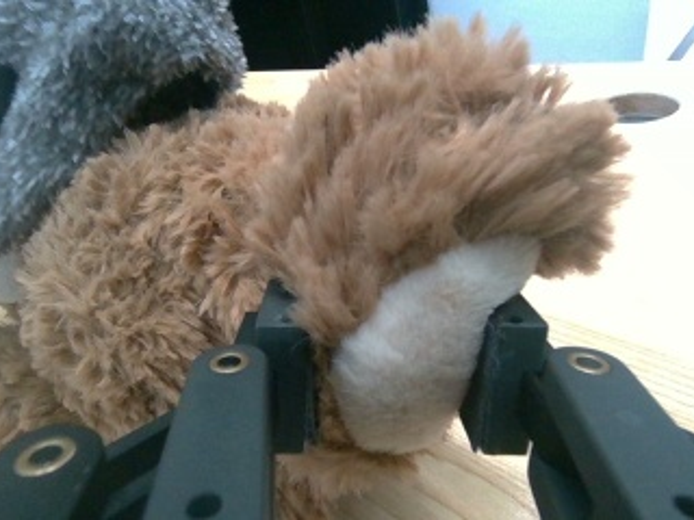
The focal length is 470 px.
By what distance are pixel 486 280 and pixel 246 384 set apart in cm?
4.1

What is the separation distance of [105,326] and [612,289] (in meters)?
0.188

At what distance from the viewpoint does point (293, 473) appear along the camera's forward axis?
0.093m

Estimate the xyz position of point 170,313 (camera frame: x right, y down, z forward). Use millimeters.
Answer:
(-45, 13, 118)

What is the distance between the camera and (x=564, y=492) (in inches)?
2.53

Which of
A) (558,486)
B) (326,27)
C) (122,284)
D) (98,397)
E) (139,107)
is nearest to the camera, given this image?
(558,486)

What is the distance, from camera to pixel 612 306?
0.189 meters

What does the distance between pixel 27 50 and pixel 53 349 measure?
0.306 ft

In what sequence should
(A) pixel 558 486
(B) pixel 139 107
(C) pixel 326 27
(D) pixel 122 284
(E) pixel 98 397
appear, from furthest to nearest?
1. (C) pixel 326 27
2. (B) pixel 139 107
3. (D) pixel 122 284
4. (E) pixel 98 397
5. (A) pixel 558 486

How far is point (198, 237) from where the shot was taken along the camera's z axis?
115 mm

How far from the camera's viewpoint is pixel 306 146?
8.2cm

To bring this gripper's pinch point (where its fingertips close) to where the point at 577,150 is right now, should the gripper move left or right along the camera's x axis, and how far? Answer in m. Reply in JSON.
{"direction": "right", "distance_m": 0.029}

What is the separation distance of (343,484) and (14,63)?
0.158m

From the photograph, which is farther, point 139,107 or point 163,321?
point 139,107

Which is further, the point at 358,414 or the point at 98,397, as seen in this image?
the point at 98,397

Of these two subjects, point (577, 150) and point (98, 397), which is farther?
point (98, 397)

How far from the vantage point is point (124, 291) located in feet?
0.444

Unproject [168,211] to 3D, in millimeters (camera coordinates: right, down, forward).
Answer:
(-51, -14, 133)

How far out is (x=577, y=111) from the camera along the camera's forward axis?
73 millimetres

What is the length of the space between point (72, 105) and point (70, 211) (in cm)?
3.4

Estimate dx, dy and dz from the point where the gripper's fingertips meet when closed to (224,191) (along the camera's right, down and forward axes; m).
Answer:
(-0.037, -0.023, 0.001)

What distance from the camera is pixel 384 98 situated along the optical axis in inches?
3.08

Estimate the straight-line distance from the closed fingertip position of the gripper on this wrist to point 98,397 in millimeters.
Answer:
72

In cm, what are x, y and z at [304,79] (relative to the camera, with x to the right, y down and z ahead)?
(-5.0, -21.3, 55.2)

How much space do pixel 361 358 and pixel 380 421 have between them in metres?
0.013

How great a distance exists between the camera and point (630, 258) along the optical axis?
208mm

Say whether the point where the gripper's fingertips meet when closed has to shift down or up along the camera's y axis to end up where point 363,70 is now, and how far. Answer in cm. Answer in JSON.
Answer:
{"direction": "up", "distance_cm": 3.9}
